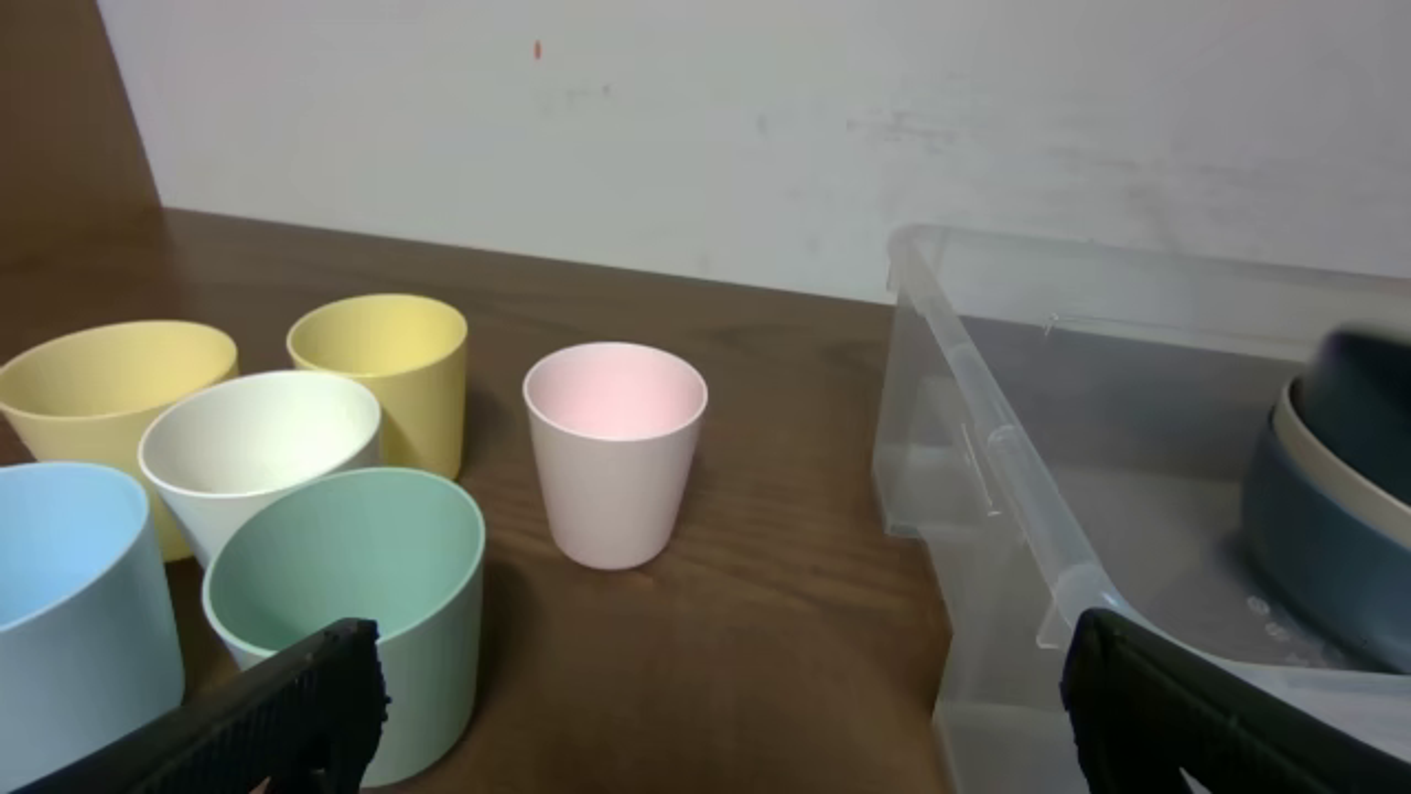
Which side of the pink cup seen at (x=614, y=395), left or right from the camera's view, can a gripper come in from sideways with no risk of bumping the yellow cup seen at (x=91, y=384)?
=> right
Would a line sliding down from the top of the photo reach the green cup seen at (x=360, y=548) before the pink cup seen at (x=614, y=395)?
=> no
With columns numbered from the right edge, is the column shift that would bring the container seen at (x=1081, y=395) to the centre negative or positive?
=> positive
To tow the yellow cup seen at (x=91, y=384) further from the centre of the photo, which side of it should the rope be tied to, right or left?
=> left
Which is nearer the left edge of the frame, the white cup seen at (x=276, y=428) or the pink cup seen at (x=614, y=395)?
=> the white cup
